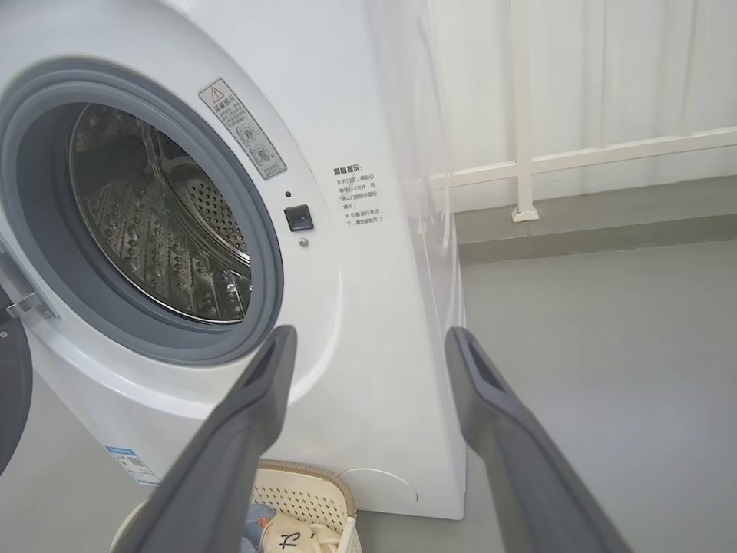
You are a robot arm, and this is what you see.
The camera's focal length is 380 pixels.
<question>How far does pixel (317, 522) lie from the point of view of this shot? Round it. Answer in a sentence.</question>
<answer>From the lens, pixel (317, 522) is about 51 cm away.</answer>
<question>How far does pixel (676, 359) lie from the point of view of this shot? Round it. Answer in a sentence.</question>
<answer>From the lens, pixel (676, 359) is about 66 cm away.</answer>
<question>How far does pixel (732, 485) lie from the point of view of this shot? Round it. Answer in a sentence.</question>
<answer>From the lens, pixel (732, 485) is about 46 cm away.</answer>
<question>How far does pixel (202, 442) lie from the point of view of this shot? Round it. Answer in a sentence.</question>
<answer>From the lens, pixel (202, 442) is about 7 cm away.</answer>
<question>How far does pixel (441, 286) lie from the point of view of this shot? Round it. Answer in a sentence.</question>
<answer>From the lens, pixel (441, 286) is about 41 cm away.</answer>
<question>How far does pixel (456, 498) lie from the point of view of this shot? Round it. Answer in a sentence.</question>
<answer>From the lens, pixel (456, 498) is about 46 cm away.</answer>
